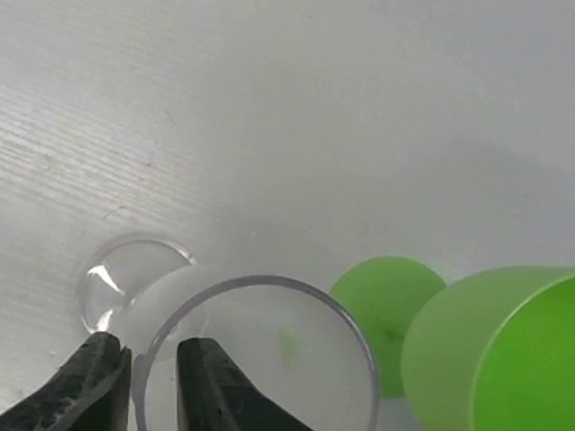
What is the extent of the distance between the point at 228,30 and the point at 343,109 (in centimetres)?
7.3

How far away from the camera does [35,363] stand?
1.085 ft

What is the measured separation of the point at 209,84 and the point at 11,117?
0.336 feet

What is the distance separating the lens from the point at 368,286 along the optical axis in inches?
14.60

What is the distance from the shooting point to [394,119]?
0.377m

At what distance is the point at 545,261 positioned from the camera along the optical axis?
1.299 ft

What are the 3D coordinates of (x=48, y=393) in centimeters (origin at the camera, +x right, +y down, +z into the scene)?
(-3.6, 2.7, 9.6)

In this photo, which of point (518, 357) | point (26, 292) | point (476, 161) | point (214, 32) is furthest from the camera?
point (476, 161)

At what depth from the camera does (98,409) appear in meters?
0.092

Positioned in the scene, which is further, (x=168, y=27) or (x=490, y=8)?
(x=490, y=8)

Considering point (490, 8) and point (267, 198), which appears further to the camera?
point (490, 8)

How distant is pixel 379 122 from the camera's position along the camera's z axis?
1.232 ft

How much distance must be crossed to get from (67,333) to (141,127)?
0.113m

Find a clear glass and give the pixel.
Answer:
(296, 344)

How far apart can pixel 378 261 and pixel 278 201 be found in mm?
62

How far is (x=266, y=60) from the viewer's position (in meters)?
0.362

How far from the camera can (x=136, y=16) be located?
34.6 centimetres

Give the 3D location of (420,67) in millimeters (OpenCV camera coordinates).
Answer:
(67, -77, 381)
